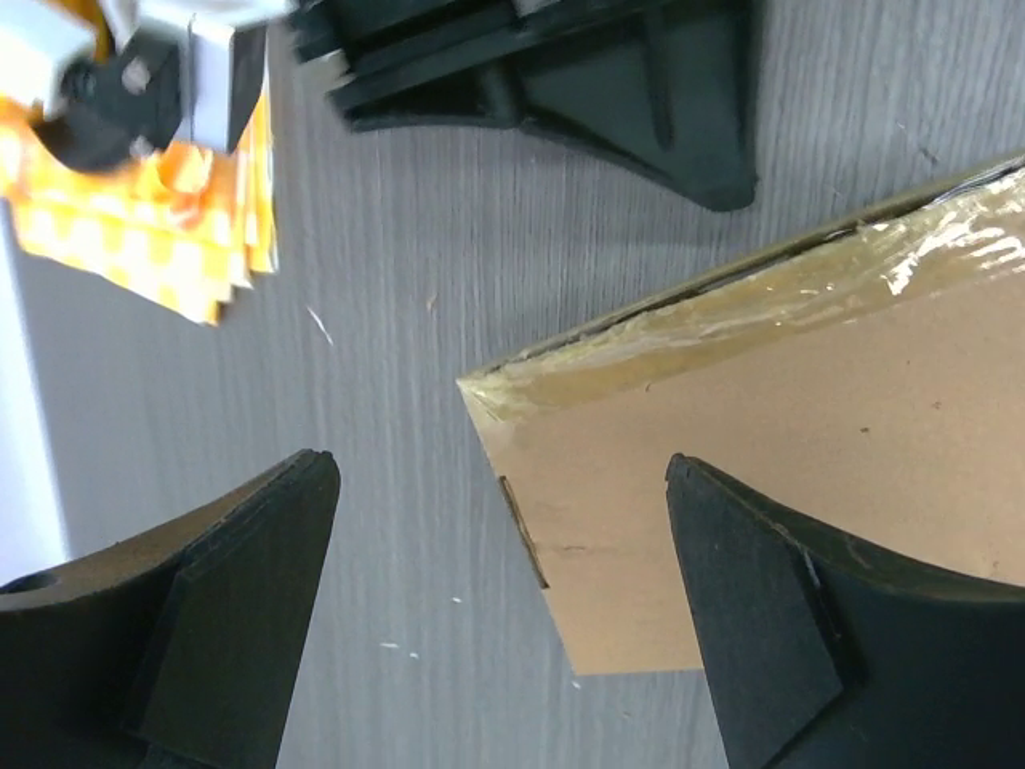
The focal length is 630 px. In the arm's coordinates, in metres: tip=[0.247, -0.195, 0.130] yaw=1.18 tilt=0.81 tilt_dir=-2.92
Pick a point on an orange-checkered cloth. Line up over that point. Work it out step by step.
Orange-checkered cloth: at (176, 228)
Spot straight below the gripper: (623, 392)
Offset right in the picture ≈ -0.263 m
Offset up in the picture ≈ 0.056 m
Picture right, in the arm's axes = (cos(yaw), sin(yaw)) = (cos(1.18), sin(1.18)) = (0.381, 0.925)
Picture up, in the arm's axes = (-sin(yaw), cos(yaw)) = (-0.925, 0.381)
Move = offset right × picture right + offset up × picture up = -0.263 × (0.381, 0.925) + 0.056 × (-0.925, 0.381) = (-0.152, -0.222) m
New position = tip + move = (0.247, -0.195) + (-0.152, -0.222) = (0.095, -0.417) m
Length of the move = √((-0.152)² + (-0.222)²) = 0.269 m
Already lined up (within 0.02 m)? 0.269 ≥ 0.02, so no
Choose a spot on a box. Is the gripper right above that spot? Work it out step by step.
Box: at (841, 369)
Spot straight below the gripper: (623, 392)
Offset right in the picture ≈ 0.066 m
Offset up in the picture ≈ 0.015 m
Picture right, in the arm's axes = (cos(yaw), sin(yaw)) = (cos(1.18), sin(1.18)) = (0.381, 0.925)
Picture up, in the arm's axes = (-sin(yaw), cos(yaw)) = (-0.925, 0.381)
Move = offset right × picture right + offset up × picture up = 0.066 × (0.381, 0.925) + 0.015 × (-0.925, 0.381) = (0.011, 0.067) m
New position = tip + move = (0.247, -0.195) + (0.011, 0.067) = (0.258, -0.128) m
Length of the move = √(0.011² + 0.067²) = 0.068 m
Lined up (within 0.02 m)? 0.068 ≥ 0.02, so no
